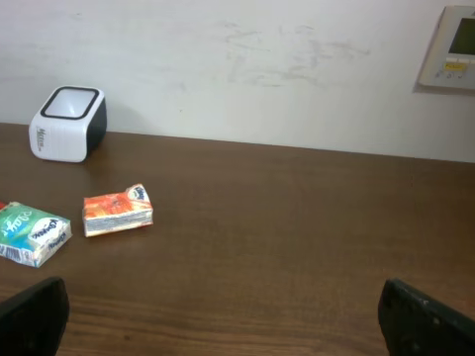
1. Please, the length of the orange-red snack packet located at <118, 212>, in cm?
7.3 centimetres.
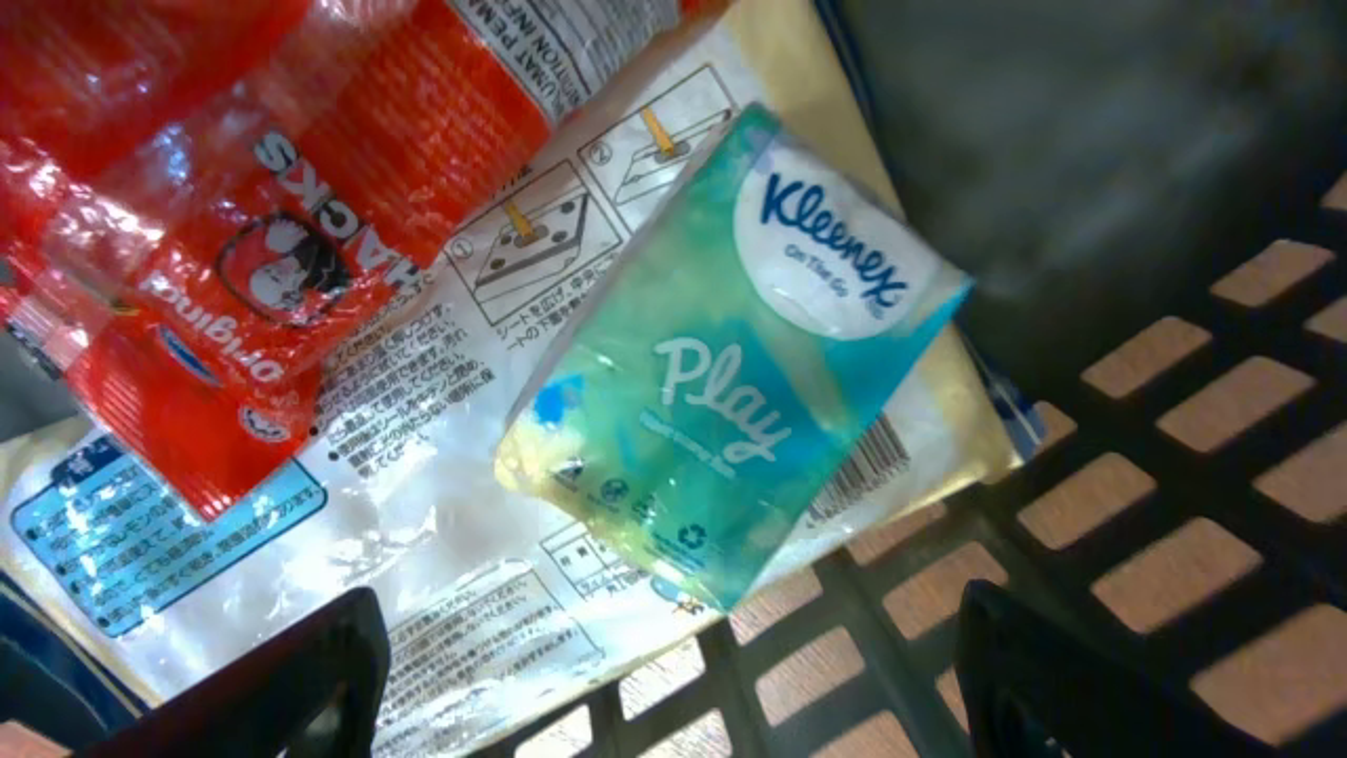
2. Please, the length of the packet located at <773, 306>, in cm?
7.3 centimetres.
